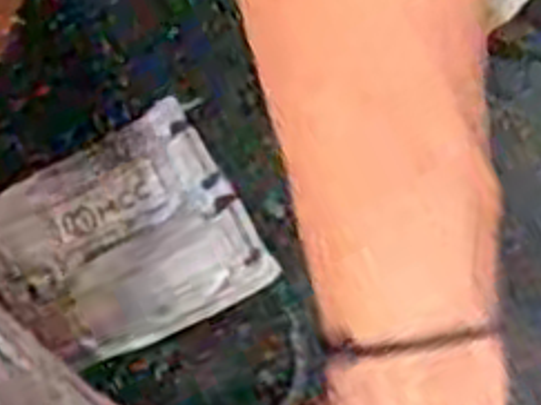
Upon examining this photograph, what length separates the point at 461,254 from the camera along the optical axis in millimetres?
380

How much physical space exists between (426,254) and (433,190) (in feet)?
0.059

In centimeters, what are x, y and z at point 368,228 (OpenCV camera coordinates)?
(2.7, 0.7, 38.7)

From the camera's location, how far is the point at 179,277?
0.529 meters

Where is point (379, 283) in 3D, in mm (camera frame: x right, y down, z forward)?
(30, 23, 387)

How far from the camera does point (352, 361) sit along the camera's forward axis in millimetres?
397

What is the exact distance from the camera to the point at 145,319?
53.7 centimetres

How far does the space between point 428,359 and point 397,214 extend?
4.1cm

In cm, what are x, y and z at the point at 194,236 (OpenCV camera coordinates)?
(-2.9, 1.3, 52.8)

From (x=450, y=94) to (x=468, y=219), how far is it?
35mm

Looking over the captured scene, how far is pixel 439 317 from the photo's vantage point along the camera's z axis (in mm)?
383

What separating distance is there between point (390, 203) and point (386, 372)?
4.7cm

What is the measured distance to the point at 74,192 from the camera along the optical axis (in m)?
0.522

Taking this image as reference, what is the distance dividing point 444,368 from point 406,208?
45mm

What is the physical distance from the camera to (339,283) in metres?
0.395

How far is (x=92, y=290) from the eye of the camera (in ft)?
1.745

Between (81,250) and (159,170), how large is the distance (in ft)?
0.143

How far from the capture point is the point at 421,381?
0.383m
